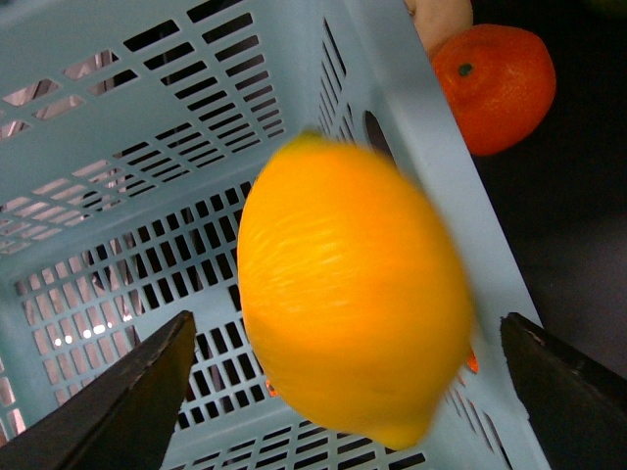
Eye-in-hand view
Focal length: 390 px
Report fingertip-to-orange at column 495, row 72 range. I need it in centimeters. Number only. -> 25.8
